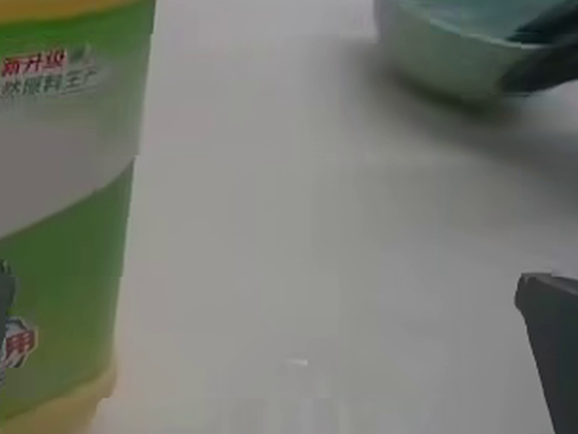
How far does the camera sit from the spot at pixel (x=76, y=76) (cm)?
12.0 centimeters
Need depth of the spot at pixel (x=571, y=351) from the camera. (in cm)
9.2 centimeters
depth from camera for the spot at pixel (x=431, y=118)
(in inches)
16.5 inches
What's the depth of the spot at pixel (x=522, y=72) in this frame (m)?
0.392 meters
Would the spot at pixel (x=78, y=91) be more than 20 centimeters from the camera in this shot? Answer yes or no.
no
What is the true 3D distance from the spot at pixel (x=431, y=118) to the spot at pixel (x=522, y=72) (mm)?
52 millimeters
